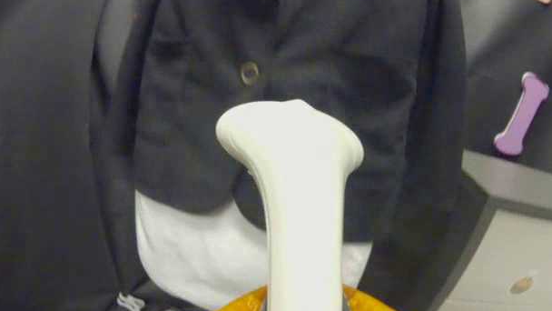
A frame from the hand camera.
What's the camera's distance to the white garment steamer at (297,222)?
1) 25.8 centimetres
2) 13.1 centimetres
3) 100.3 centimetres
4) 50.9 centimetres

2

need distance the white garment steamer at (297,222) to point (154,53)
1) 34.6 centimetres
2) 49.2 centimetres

1

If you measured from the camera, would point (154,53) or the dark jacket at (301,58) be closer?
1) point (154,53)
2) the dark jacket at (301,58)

2

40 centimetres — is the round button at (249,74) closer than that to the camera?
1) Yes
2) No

1

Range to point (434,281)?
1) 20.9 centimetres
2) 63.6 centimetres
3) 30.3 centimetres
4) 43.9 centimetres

3

